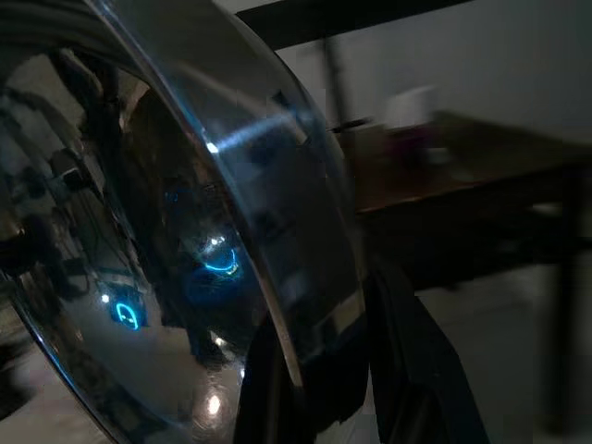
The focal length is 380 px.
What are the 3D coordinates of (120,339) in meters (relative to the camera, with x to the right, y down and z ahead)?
(-0.085, 0.059, 0.183)

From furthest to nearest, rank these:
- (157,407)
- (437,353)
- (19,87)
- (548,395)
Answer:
(548,395) → (157,407) → (19,87) → (437,353)

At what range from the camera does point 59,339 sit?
0.184 m

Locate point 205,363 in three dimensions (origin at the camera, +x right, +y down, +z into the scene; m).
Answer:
(-0.040, 0.066, 0.168)

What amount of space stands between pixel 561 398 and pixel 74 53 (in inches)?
38.93

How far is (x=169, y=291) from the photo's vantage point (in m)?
0.175

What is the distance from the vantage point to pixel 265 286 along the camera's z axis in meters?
0.061

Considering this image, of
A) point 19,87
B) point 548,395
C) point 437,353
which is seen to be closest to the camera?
point 437,353

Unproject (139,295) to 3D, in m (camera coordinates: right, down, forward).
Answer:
(-0.075, 0.037, 0.180)

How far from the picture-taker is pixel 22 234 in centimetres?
17.7

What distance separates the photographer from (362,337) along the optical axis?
7.5cm

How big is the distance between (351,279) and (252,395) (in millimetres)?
28

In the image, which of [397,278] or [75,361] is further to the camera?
[75,361]

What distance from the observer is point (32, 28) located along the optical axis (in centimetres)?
10.1

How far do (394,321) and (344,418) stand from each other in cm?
2.3

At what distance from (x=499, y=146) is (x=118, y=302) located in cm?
75.7

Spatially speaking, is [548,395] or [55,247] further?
[548,395]

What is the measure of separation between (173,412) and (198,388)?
1.7 centimetres

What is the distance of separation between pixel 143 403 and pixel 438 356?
0.517ft

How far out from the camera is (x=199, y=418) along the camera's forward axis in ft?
0.536

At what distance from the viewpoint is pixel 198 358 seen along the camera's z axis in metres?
0.171

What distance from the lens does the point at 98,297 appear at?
0.604ft

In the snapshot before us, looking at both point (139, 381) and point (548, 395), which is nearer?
point (139, 381)
